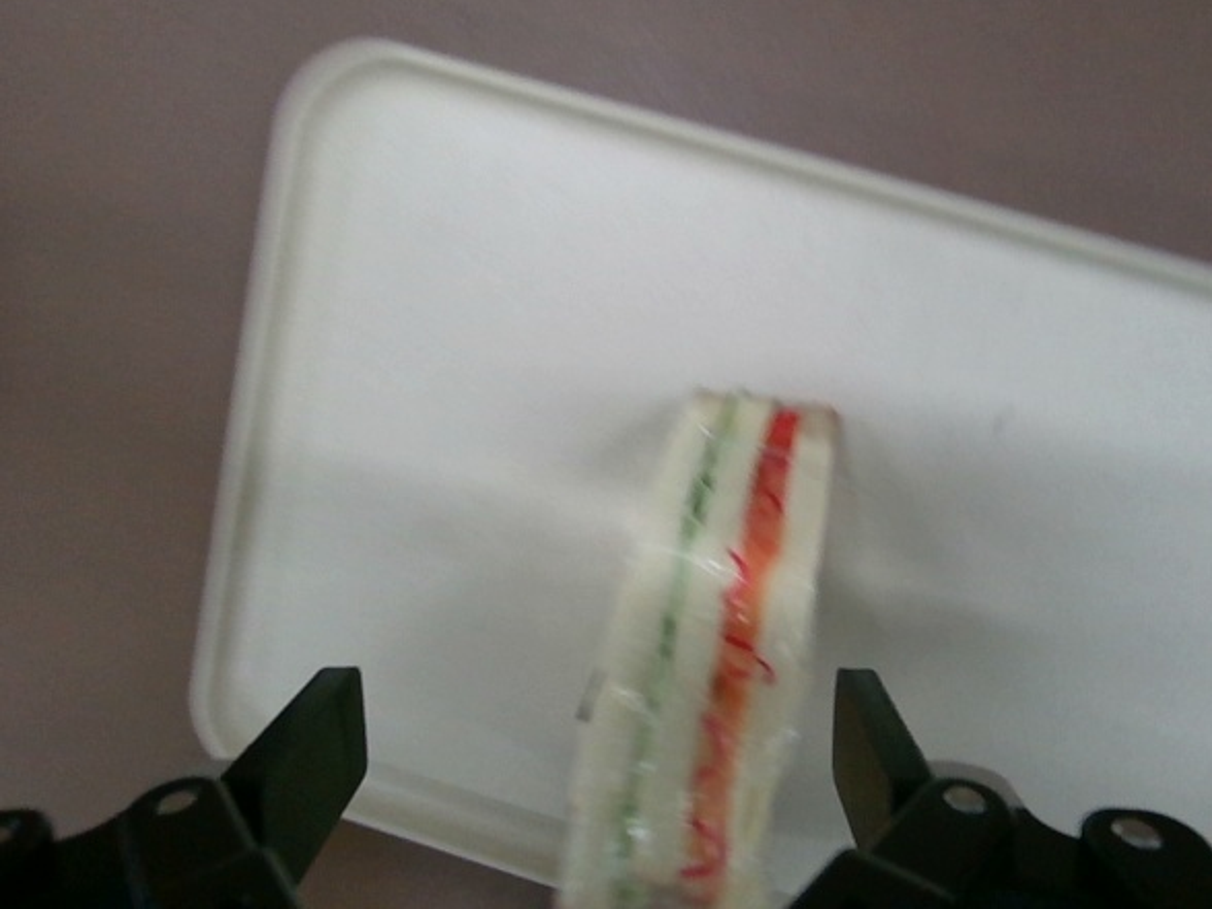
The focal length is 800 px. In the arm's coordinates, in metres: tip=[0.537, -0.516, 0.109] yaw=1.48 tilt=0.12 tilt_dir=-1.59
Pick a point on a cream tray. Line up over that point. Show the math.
Cream tray: pixel (473, 330)
Going straight down, the gripper lands at: (638, 592)
Offset right in the picture ≈ -0.061 m
Offset up in the picture ≈ 0.066 m
Picture right, in the arm's axes = (cos(yaw), sin(yaw)) = (cos(1.48), sin(1.48)) = (0.091, 0.996)
Picture up, in the arm's axes = (-sin(yaw), cos(yaw)) = (-0.996, 0.091)
Move = offset right × picture right + offset up × picture up = -0.061 × (0.091, 0.996) + 0.066 × (-0.996, 0.091) = (-0.071, -0.055) m
Target = tip + move = (0.537, -0.516) + (-0.071, -0.055) = (0.466, -0.571) m
Length of the move = √((-0.071)² + (-0.055)²) = 0.090 m
Lined up before the move (within 0.02 m)? 0.090 ≥ 0.02, so no
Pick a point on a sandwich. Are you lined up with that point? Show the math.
Sandwich: pixel (722, 621)
Going straight down, the gripper lands at: (638, 592)
Offset right in the picture ≈ 0.023 m
Offset up in the picture ≈ -0.005 m
Picture right, in the arm's axes = (cos(yaw), sin(yaw)) = (cos(1.48), sin(1.48)) = (0.091, 0.996)
Picture up, in the arm's axes = (-sin(yaw), cos(yaw)) = (-0.996, 0.091)
Move = offset right × picture right + offset up × picture up = 0.023 × (0.091, 0.996) + (-0.005) × (-0.996, 0.091) = (0.007, 0.022) m
Target = tip + move = (0.537, -0.516) + (0.007, 0.022) = (0.544, -0.494) m
Length of the move = √(0.007² + 0.022²) = 0.023 m
Lined up (within 0.02 m)? 0.023 ≥ 0.02, so no
